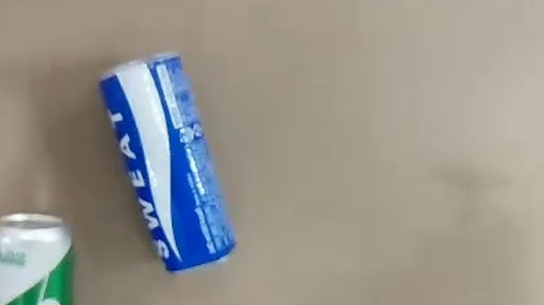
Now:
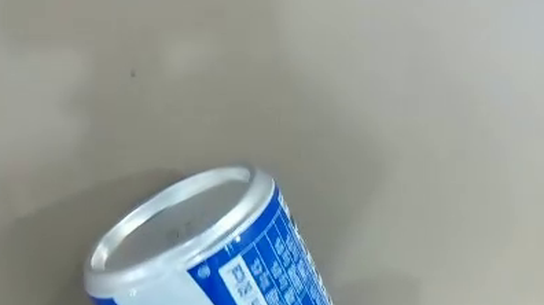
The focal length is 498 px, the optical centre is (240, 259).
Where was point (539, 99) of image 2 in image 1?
[299, 53]
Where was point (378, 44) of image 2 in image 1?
[211, 13]
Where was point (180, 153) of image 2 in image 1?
[122, 40]
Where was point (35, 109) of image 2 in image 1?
[70, 10]
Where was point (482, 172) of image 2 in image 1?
[261, 81]
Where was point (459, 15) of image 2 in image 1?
[253, 7]
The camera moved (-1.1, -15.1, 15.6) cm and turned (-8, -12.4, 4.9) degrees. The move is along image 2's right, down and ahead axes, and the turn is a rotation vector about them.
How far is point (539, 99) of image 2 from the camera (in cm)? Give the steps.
In image 1: (299, 53)
Lens distortion: too large to triangulate
Estimated depth ≈ 16.0 cm
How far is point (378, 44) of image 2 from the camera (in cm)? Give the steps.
In image 1: (211, 13)
Lens distortion: too large to triangulate
Estimated depth ≈ 13.4 cm
